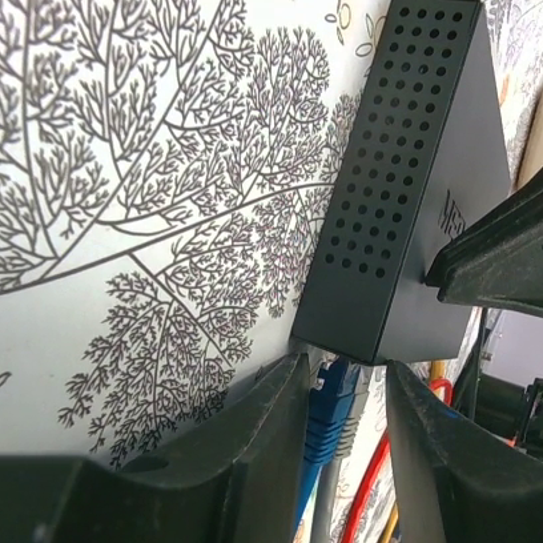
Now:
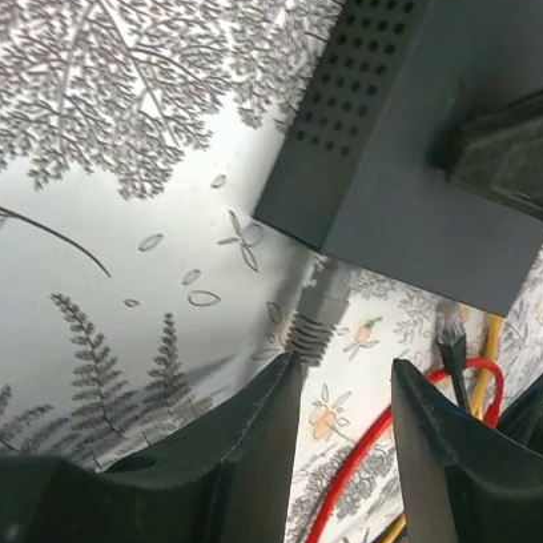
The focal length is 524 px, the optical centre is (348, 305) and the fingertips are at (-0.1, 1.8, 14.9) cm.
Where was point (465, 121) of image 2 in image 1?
[446, 249]
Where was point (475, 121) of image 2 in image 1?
[454, 247]
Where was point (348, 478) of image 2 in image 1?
[353, 529]
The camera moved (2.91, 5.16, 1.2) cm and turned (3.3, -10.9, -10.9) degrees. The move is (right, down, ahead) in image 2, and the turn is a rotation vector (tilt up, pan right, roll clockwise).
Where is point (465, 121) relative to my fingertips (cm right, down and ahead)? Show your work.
Same point in image 1: (446, 249)
Lens distortion: small
Corrected for the turn = (446, 249) rotated by (-3.3, 10.9, 10.9) degrees = (560, 307)
Parallax in y = 307 − 121 = 186 px
Pixels from centre = 307 − 305 = 2 px
Depth = (focal length × move down − pixels from centre × move ahead) ÷ parallax = (524 × 5.16 − 2 × 1.2) ÷ 186 = (2703.84 − 2.4) ÷ 186 = 2701.44 ÷ 186 = 14.5 cm
Right of the camera = (x − centre x) × depth ÷ focal length = (465 − 348) × 14.5 ÷ 524 = 3.2 cm
Down from the camera = (y − centre y) × depth ÷ focal length = (121 − 305) × 14.5 ÷ 524 = -5.1 cm
Offset = (right, down, depth) − fingertips = (3.2, -5.1, 14.5) − (-0.1, 1.8, 14.9) = (3.3, -6.9, -0.4) cm
Between the fingers? no
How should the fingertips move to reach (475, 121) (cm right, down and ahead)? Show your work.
Same point in image 1: (454, 247)
Lens distortion: small
Corrected for the turn = (454, 247) rotated by (-3.3, 10.9, 10.9) degrees = (569, 307)
Parallax in y = 307 − 121 = 186 px
Pixels from centre = 307 − 305 = 2 px
Depth = (focal length × move down − pixels from centre × move ahead) ÷ parallax = (524 × 5.16 − 2 × 1.2) ÷ 186 = (2703.84 − 2.4) ÷ 186 = 2701.44 ÷ 186 = 14.5 cm
Right of the camera = (x − centre x) × depth ÷ focal length = (475 − 348) × 14.5 ÷ 524 = 3.5 cm
Down from the camera = (y − centre y) × depth ÷ focal length = (121 − 305) × 14.5 ÷ 524 = -5.1 cm
Offset = (right, down, depth) − fingertips = (3.5, -5.1, 14.5) − (-0.1, 1.8, 14.9) = (3.6, -6.9, -0.4) cm
Between the fingers? no
